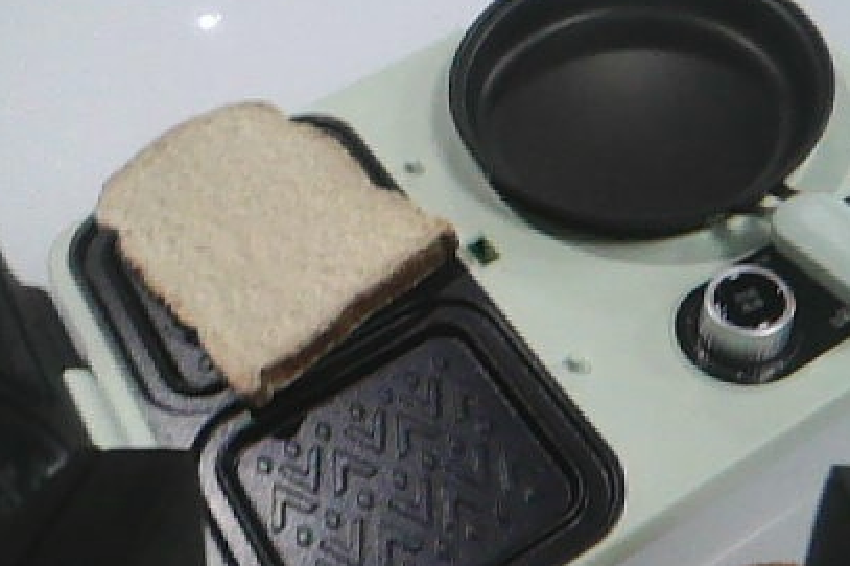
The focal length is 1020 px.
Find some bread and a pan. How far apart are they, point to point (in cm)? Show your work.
Bread: pixel (247, 216), depth ≈ 42.2 cm
Pan: pixel (642, 95), depth ≈ 46.8 cm
Gap across the image ≈ 17.9 cm
Depth gap = 46.8 − 42.2 = 4.6 cm
Straight-line distance = √(gap across the image² + depth gap²) = √(17.9² + 4.6²) = 18.5 cm
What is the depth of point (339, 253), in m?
0.405
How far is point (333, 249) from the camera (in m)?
0.406
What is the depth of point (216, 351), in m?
0.386
